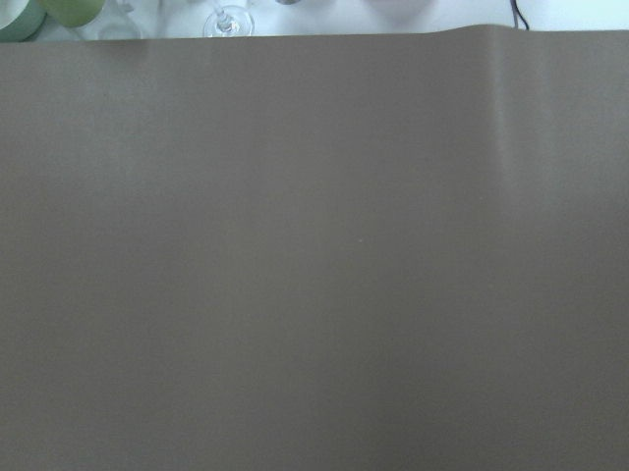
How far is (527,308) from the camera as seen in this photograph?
383mm

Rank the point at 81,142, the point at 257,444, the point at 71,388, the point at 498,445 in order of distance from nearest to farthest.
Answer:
1. the point at 498,445
2. the point at 257,444
3. the point at 71,388
4. the point at 81,142

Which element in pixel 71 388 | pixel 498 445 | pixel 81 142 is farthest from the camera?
pixel 81 142

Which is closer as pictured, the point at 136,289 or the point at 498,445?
the point at 498,445

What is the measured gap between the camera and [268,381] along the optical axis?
0.405m

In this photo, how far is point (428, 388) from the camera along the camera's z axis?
383 millimetres

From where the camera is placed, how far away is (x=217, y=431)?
403mm

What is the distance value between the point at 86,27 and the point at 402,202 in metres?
0.456

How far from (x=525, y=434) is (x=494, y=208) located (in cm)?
18.8

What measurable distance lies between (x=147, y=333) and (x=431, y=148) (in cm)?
31.8

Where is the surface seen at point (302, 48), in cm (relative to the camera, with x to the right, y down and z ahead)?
(-1.3, -19.5, 47.0)

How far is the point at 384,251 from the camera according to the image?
412mm

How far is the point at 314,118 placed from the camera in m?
0.451

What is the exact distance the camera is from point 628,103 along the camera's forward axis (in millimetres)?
405

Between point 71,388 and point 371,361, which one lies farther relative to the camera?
point 71,388

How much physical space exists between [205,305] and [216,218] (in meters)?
0.085

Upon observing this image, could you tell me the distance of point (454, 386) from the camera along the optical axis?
380mm

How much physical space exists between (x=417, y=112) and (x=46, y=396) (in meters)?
0.446

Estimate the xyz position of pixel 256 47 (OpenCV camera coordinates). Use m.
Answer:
(-0.062, -0.200, 0.479)

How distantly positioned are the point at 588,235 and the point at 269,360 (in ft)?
0.968

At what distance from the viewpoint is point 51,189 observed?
0.482 m

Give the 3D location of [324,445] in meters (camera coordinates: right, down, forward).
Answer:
(0.008, 0.176, 0.387)

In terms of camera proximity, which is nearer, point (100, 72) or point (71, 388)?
point (71, 388)
